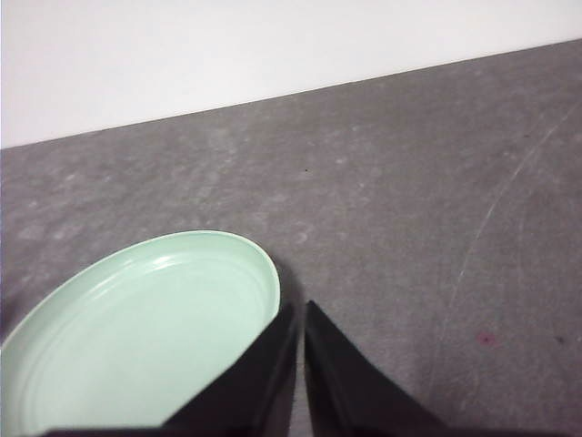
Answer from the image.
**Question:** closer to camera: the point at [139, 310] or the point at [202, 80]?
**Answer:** the point at [139, 310]

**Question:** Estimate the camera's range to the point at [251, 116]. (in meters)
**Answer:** 0.656 metres

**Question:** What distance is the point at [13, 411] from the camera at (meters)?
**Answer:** 0.254 metres

